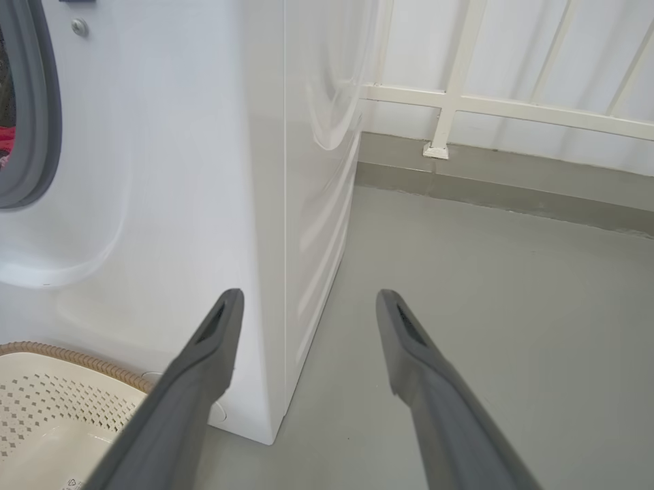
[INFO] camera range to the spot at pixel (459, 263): 0.802 m
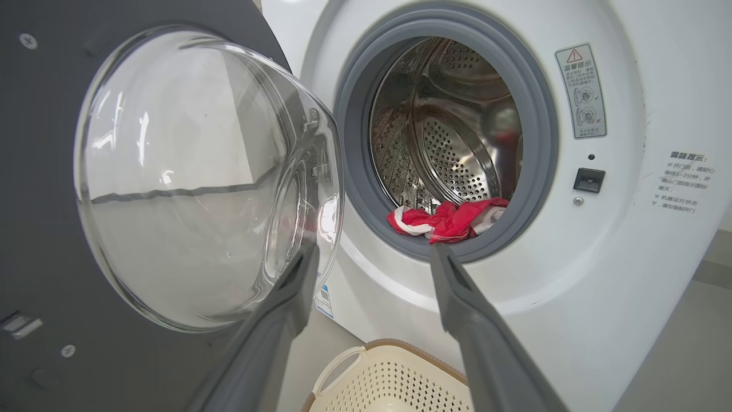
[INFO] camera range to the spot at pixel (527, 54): 0.265 m
